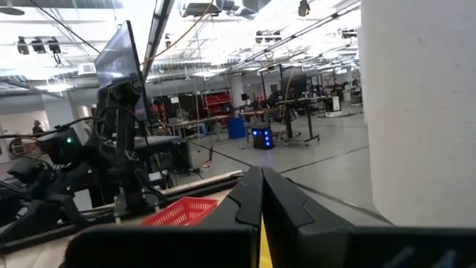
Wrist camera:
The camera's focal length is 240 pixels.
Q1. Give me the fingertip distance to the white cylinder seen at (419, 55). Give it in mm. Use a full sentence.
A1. Distance from the claw tips to the white cylinder seen at (419, 55) is estimated at 131mm.

